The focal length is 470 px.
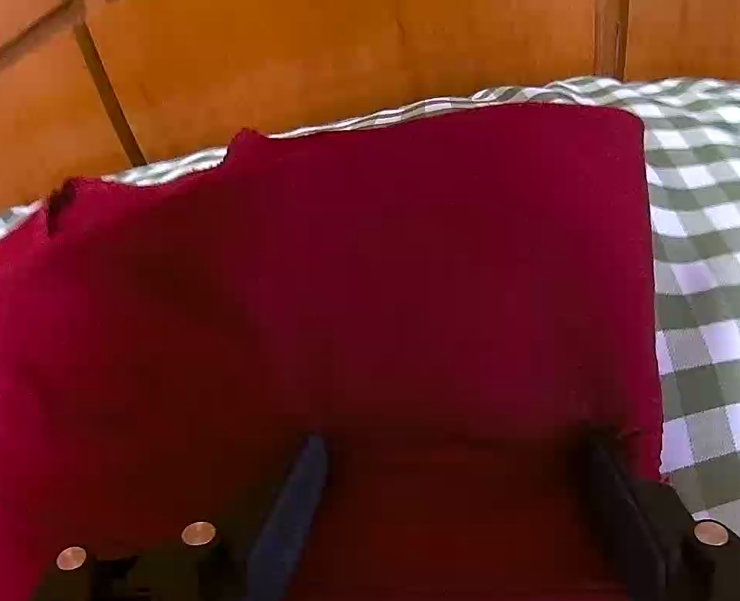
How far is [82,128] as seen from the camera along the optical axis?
0.350 meters

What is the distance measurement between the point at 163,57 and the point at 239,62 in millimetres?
65

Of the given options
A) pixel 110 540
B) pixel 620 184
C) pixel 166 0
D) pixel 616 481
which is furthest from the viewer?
pixel 166 0

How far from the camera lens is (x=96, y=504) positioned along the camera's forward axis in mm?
117

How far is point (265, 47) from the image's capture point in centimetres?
30.6

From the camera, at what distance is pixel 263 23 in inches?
11.47

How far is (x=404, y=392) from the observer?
11.5 cm

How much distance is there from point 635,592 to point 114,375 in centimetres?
15.5

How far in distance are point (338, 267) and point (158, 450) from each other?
0.075 meters

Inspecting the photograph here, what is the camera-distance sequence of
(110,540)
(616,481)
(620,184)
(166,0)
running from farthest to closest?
(166,0)
(620,184)
(110,540)
(616,481)

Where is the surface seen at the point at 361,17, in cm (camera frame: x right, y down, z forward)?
(-1.4, -19.6, 28.7)

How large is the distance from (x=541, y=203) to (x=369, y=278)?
55 millimetres

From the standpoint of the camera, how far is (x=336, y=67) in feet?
1.037

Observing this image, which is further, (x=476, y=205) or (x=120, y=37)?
(x=120, y=37)

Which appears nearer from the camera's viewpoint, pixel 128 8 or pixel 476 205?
pixel 476 205

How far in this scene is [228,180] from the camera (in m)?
0.171

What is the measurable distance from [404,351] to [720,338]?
0.342ft

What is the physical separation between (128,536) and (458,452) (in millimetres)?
96

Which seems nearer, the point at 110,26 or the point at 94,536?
the point at 94,536

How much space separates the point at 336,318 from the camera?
0.129m

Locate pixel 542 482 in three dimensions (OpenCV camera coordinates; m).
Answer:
(0.038, 0.041, 0.096)

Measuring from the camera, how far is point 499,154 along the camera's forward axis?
145 millimetres

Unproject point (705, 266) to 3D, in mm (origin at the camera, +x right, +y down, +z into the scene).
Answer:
(122, -14, 142)
